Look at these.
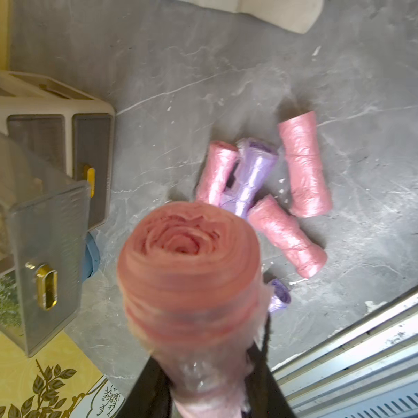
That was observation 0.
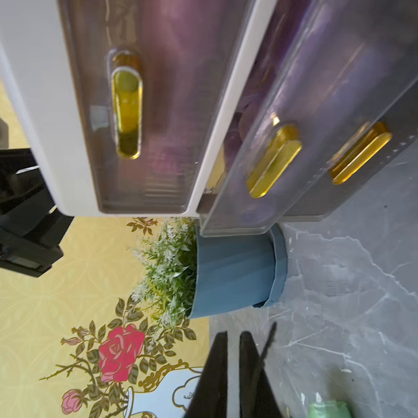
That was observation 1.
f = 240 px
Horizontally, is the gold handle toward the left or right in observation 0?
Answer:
left
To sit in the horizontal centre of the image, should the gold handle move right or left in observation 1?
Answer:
left
